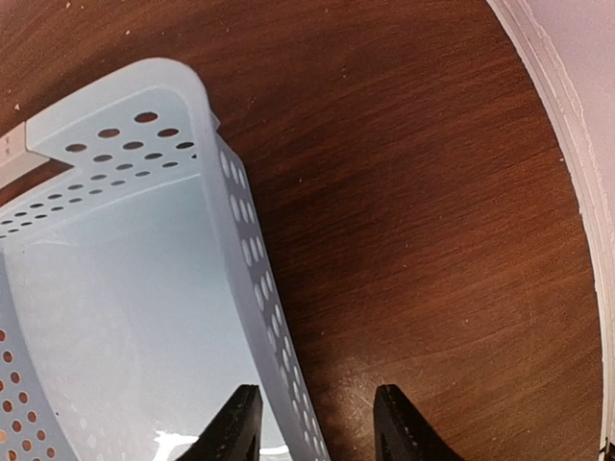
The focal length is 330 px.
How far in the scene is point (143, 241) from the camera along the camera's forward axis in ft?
0.51

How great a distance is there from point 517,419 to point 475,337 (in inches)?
3.03

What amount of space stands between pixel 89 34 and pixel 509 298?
31.3cm

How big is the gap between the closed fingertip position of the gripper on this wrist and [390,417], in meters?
0.03

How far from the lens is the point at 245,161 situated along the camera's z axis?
0.16 meters

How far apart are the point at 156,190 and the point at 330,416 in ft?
0.50

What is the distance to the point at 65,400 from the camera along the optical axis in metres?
0.16

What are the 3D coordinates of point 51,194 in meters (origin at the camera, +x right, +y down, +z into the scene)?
(-0.121, -0.015, 0.117)

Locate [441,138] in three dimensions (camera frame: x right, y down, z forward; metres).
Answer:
(0.067, -0.046, 0.156)

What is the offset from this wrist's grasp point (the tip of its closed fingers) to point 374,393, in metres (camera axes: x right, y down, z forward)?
(0.032, 0.034, 0.065)

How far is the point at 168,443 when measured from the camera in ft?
0.51

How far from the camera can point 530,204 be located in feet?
0.51

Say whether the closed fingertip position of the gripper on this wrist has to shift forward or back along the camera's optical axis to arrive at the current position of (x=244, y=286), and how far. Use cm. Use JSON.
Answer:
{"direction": "back", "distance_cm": 2.0}

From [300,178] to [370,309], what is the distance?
73mm

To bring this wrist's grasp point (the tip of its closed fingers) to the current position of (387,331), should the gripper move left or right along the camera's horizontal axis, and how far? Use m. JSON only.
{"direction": "right", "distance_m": 0.037}

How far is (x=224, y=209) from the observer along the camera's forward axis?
7.2cm

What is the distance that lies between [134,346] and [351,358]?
0.12 m

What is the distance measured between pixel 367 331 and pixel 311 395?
4.6 cm

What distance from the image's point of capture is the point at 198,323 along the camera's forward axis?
0.510 ft

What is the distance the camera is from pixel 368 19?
156 millimetres

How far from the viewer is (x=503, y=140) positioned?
0.15 metres

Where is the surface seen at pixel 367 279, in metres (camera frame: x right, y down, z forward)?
(0.027, 0.026, 0.157)
